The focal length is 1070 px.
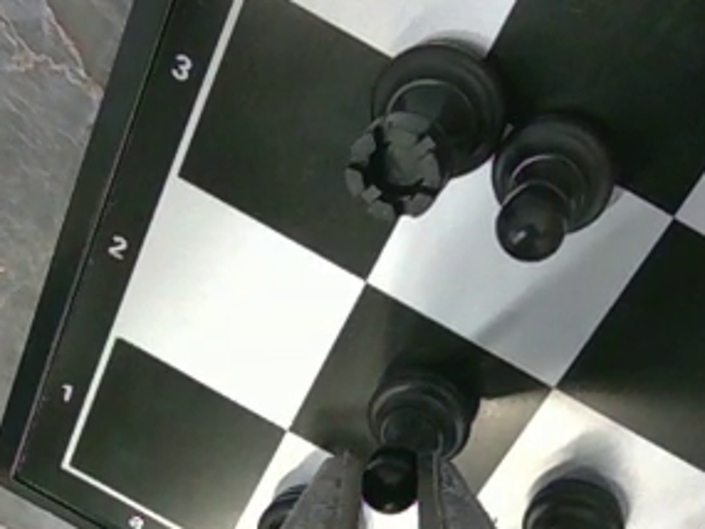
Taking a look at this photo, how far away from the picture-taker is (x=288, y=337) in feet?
0.543

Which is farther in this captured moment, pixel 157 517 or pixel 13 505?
pixel 13 505

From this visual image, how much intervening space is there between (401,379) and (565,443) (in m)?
0.027

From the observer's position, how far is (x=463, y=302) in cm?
15.4

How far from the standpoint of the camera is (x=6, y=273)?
0.198m

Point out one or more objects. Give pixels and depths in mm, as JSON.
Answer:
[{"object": "black pawn", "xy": [419, 414], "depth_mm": 157}]

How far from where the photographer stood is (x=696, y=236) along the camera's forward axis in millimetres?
139

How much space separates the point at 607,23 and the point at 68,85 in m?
0.089

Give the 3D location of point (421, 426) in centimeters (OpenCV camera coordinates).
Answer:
(1.0, 2.4, 15.6)

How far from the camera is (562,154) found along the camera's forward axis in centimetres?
13.4

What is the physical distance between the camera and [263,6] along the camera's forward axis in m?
0.144

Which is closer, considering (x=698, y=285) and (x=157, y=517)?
(x=698, y=285)

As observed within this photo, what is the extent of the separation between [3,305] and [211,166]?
0.066 meters

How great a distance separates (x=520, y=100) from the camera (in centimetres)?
13.9

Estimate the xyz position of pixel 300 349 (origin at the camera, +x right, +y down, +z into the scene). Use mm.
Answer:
(-8, 14, 166)

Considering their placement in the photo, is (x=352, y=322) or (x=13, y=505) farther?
(x=13, y=505)

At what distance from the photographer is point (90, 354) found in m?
0.178

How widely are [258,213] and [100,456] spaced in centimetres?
6.0
